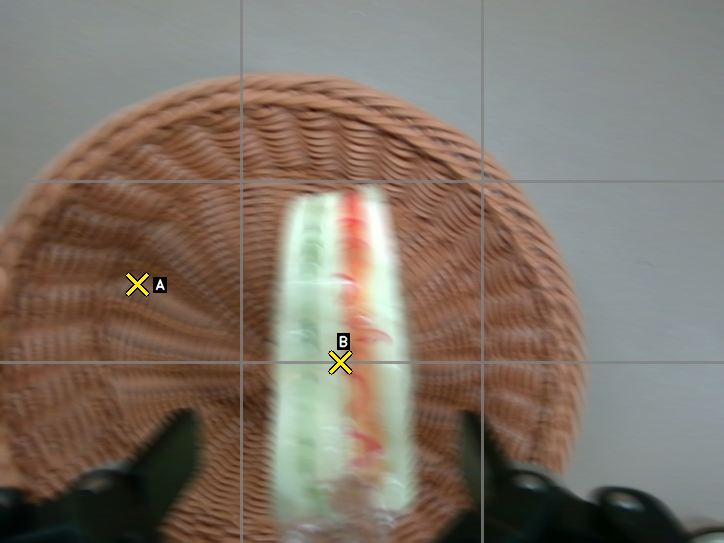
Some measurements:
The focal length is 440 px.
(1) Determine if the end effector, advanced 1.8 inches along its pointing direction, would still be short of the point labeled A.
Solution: yes
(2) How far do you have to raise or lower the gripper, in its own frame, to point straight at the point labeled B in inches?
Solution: About 0.8 inches up.
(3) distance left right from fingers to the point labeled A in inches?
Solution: Estimate: 4.5 inches left.
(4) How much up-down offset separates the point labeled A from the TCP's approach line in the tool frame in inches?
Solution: Moving 1.4 inches up aligns it.
